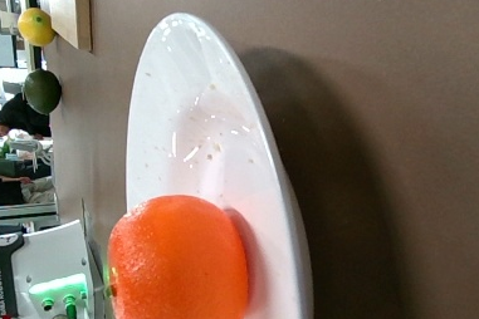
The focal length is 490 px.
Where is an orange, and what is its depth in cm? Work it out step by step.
Position in the image: (177, 256)
Endpoints: (110, 283), (246, 268)
Apparent size = sqrt((246 - 110)^2 + (283 - 268)^2) = 137 px
Physical size ≈ 6.0 cm
Depth = focal length * physical size / apparent size = 490 * 6.0 / 137 = 21.5 cm
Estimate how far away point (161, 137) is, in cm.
27.3
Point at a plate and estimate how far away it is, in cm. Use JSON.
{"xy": [200, 140], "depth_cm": 25.4}
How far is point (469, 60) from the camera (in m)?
0.116
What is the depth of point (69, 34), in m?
0.637
